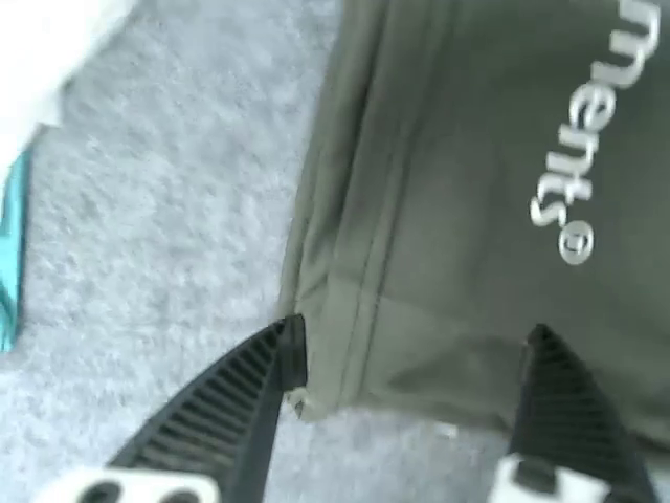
What is the depth value of the spot at column 80, row 299 in inches? 6.8 in.
What's the distance to the spot at column 152, row 428 from the camera position in inches? 3.4 in.
So which is further, the spot at column 531, row 462 or the spot at column 267, row 179? The spot at column 267, row 179.
What is the distance between the camera and the spot at column 246, row 51 in inches? 5.6 in.
